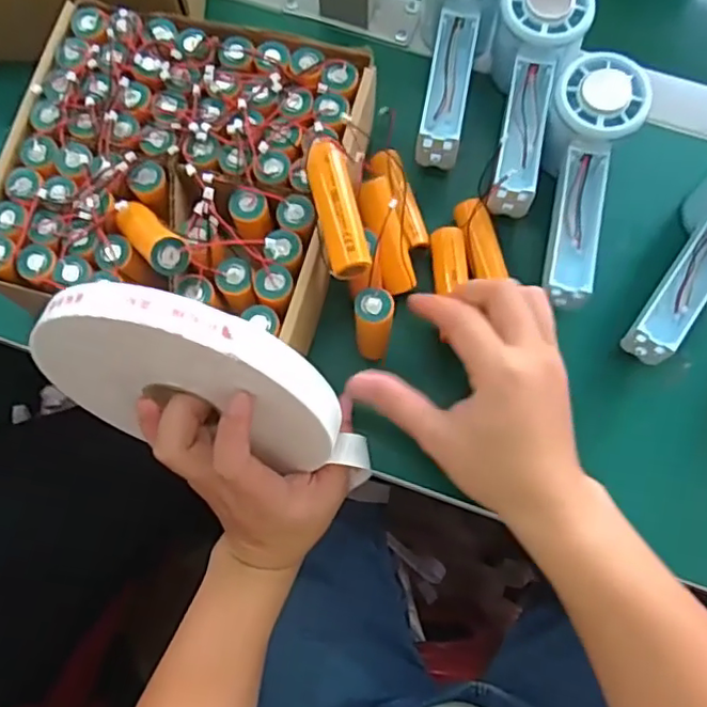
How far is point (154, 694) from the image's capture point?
380 mm

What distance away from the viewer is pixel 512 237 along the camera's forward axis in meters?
0.444

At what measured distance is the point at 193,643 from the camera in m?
0.387

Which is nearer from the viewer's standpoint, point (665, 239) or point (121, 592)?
point (665, 239)

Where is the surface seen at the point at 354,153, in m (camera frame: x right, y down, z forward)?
(0.000, -0.112, 0.375)

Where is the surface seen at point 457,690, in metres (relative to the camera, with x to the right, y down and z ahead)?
(0.091, 0.295, 0.522)

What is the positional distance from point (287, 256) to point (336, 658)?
0.339 metres

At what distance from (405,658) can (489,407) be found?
0.330 meters

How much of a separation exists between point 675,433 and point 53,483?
654 mm

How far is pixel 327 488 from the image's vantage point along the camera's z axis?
0.384 metres

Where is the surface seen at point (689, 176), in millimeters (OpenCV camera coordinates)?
(226, -117, 440)

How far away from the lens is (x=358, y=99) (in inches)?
15.31

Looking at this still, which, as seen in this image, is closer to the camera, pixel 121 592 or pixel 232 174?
pixel 232 174

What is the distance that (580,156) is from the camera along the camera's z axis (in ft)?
1.355

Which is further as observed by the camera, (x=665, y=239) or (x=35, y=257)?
(x=665, y=239)

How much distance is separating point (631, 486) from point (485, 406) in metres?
0.148

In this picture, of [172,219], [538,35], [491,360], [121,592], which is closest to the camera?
[491,360]

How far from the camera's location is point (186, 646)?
38.8 centimetres

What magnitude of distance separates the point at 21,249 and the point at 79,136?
75mm

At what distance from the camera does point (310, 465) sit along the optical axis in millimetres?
388

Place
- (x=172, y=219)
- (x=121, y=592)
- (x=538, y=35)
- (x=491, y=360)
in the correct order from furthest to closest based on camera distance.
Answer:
(x=121, y=592) > (x=538, y=35) > (x=172, y=219) > (x=491, y=360)

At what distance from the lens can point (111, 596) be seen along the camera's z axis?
31.03 inches

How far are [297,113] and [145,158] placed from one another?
0.299ft
